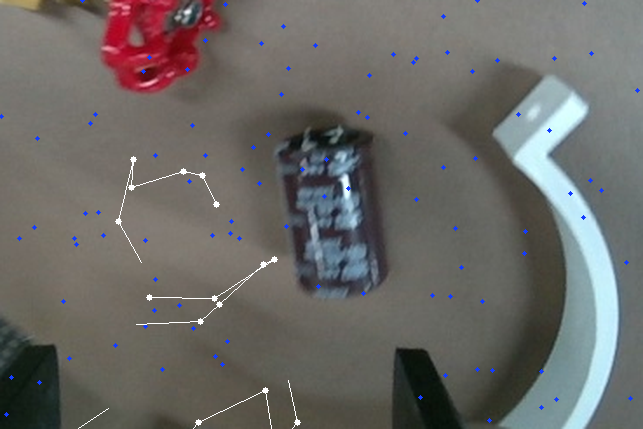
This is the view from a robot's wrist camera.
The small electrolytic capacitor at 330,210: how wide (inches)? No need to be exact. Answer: 1
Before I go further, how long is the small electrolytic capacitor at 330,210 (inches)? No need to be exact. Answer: 2
